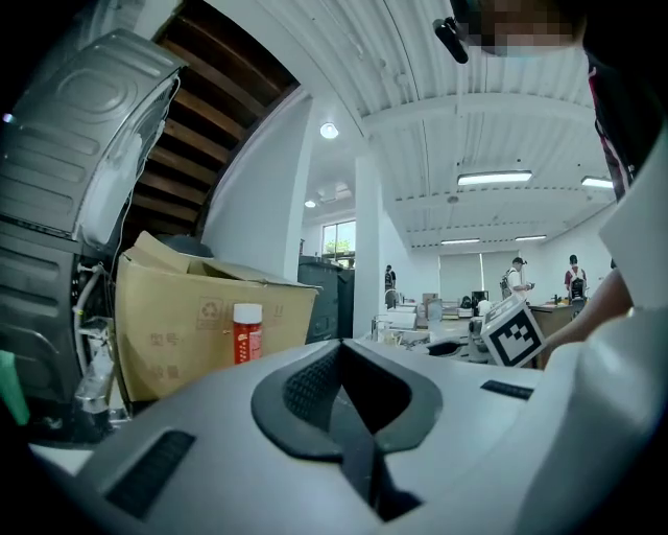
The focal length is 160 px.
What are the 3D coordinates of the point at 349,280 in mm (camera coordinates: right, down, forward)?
(144, 166, 1676)

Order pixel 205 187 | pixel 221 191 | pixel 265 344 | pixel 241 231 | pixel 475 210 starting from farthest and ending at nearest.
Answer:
pixel 475 210
pixel 221 191
pixel 205 187
pixel 241 231
pixel 265 344

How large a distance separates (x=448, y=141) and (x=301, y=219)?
221.8cm

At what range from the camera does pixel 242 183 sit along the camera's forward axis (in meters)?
1.23

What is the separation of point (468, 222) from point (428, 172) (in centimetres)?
252.6

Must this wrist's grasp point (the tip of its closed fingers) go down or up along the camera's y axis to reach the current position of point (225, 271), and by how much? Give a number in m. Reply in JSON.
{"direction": "up", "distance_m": 0.033}

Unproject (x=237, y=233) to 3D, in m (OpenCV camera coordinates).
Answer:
(-0.752, -0.242, 1.079)

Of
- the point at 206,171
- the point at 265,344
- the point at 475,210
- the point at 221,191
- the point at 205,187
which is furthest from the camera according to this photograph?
the point at 475,210

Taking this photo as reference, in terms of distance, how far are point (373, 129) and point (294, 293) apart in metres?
1.85

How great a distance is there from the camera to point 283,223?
79.9cm

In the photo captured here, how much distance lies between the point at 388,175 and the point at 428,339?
2.46m

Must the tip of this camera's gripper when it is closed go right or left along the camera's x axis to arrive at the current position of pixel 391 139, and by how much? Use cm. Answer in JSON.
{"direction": "right", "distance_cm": 70.7}

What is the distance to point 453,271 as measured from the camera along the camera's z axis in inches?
185.70

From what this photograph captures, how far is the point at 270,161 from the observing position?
1029mm

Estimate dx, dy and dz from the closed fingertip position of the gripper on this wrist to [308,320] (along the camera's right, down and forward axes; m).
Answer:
(-0.107, 0.147, 0.437)

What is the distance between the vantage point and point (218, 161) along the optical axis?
1.16m

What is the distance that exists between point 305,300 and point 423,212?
399.1 cm

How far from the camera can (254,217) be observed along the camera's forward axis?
98.1 cm

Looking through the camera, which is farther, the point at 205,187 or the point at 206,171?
the point at 205,187

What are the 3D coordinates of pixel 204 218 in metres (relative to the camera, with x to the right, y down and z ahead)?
(-1.732, -0.609, 1.672)

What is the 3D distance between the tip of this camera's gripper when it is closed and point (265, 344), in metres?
0.38

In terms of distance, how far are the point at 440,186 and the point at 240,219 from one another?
3159 mm

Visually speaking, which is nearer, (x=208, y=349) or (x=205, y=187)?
(x=208, y=349)

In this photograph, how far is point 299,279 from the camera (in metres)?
1.04

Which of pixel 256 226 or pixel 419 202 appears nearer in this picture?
pixel 256 226

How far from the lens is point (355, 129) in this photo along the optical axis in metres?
1.29

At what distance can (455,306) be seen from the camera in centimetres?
491.1
